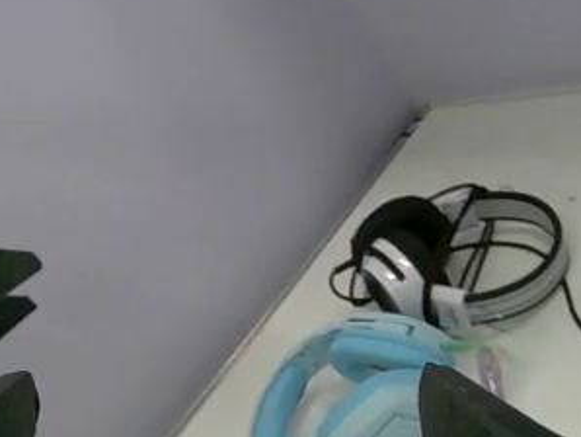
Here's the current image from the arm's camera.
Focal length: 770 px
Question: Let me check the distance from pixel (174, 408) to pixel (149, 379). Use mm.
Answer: approximately 52 mm

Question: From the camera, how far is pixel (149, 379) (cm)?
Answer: approximately 89.6 cm

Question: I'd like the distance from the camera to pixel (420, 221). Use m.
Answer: approximately 0.737 m

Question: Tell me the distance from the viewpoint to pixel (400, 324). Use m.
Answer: approximately 0.629 m

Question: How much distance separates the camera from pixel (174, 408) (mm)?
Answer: approximately 916 mm

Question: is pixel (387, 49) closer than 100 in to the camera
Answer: yes

